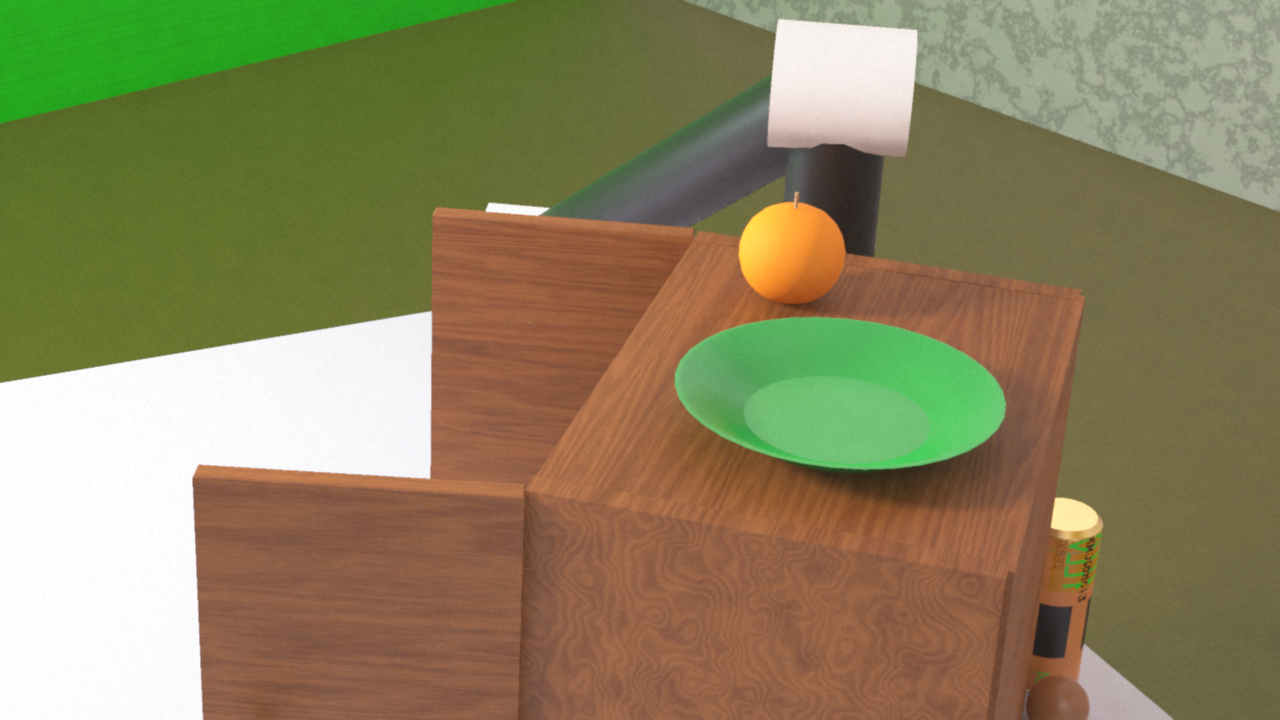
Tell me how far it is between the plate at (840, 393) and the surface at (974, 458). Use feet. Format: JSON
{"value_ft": 0.3}
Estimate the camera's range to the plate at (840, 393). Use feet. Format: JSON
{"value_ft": 4.3}
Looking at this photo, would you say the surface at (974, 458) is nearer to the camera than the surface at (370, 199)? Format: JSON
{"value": true}
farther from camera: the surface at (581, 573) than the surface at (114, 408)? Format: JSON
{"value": false}
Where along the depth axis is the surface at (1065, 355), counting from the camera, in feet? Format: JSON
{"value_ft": 4.5}
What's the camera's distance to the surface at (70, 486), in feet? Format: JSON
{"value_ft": 5.9}
